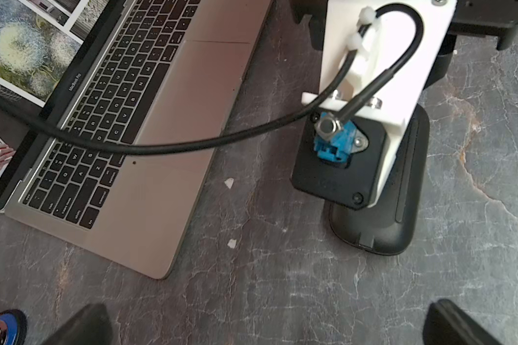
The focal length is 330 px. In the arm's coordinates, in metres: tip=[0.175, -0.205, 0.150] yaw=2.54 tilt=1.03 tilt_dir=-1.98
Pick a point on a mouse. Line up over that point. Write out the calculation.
Mouse: pixel (375, 231)
Where the gripper would land: (334, 327)
Gap right in the picture ≈ 0.034 m
Gap up in the picture ≈ 0.048 m
Picture right, in the arm's axes = (cos(yaw), sin(yaw)) = (cos(2.54), sin(2.54)) = (-0.824, 0.566)
Picture up, in the arm's axes = (-sin(yaw), cos(yaw)) = (-0.566, -0.824)
Move = gap right × picture right + gap up × picture up = 0.034 × (-0.824, 0.566) + 0.048 × (-0.566, -0.824) = (-0.055, -0.020) m
Goal = tip + move = (0.175, -0.205) + (-0.055, -0.020) = (0.120, -0.225) m
Length of the move = √((-0.055)² + (-0.020)²) = 0.059 m
Lined up before the move (within 0.02 m)? 0.059 ≥ 0.02, so no
